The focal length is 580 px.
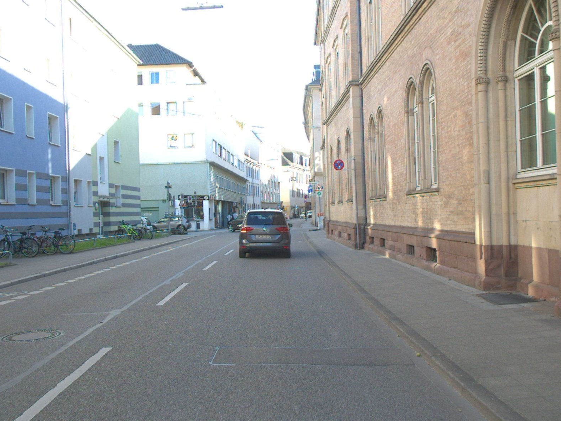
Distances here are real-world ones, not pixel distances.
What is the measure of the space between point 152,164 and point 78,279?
140 feet

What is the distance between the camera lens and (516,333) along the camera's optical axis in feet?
21.5

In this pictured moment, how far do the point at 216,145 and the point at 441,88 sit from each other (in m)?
52.3

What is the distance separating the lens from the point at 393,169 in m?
17.0

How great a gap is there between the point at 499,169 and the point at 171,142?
51.4 m

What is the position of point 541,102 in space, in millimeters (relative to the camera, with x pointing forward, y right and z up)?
(8936, 4019, 1590)

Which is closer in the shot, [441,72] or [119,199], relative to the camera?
[441,72]

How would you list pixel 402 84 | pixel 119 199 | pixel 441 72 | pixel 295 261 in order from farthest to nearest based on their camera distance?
pixel 119 199, pixel 295 261, pixel 402 84, pixel 441 72

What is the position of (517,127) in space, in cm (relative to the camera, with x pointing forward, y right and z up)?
(970, 396, 133)

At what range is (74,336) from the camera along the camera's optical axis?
714 cm

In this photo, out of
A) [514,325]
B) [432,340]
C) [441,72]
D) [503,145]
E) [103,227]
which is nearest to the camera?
[432,340]

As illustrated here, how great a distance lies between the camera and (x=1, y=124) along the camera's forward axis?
23222 millimetres

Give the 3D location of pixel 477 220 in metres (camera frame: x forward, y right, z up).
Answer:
(10.23, 3.49, -0.17)

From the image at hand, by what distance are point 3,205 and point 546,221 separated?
19795mm

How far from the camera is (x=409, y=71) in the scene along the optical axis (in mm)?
14868

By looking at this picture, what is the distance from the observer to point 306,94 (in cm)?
5687

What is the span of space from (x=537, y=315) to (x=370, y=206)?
13577 mm

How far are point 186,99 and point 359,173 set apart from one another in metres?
37.5

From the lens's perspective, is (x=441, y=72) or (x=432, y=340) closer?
(x=432, y=340)

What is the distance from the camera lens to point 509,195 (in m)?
9.72

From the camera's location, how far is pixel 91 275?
1551 centimetres

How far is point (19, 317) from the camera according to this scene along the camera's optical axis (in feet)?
29.2

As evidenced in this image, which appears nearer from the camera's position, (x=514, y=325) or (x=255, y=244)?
(x=514, y=325)
